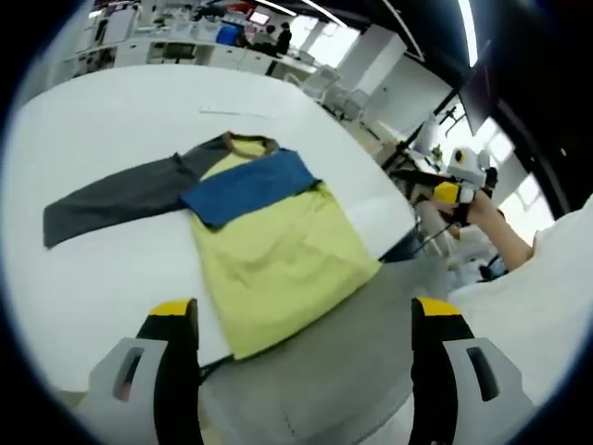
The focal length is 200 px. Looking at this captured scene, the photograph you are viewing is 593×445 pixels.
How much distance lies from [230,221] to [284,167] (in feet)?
0.682

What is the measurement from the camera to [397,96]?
3740 mm

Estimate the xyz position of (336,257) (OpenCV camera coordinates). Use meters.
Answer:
(0.062, 0.075, 0.368)

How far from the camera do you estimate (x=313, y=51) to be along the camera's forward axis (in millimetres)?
4345

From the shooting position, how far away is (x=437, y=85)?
297.5 cm

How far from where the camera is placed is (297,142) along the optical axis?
60.1cm

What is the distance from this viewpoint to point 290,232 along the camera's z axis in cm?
34.4

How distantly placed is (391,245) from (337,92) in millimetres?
3479

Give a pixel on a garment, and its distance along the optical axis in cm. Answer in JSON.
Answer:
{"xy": [279, 250], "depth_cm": 31.5}

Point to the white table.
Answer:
(111, 277)

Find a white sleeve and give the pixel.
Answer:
(548,306)

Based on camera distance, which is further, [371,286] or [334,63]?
[334,63]

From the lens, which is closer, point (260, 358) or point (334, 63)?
point (260, 358)

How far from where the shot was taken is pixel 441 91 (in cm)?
296.7

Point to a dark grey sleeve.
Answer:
(111,199)

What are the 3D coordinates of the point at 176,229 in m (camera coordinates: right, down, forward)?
(-0.192, 0.017, 0.251)

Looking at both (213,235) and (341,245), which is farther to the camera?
(341,245)

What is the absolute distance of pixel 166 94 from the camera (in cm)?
43.3

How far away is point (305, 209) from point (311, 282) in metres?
0.155

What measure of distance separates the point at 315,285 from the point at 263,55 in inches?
104.51

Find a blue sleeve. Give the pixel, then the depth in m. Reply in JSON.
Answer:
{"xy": [250, 185], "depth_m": 0.366}

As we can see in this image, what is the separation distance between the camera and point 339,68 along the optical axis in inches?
137.31
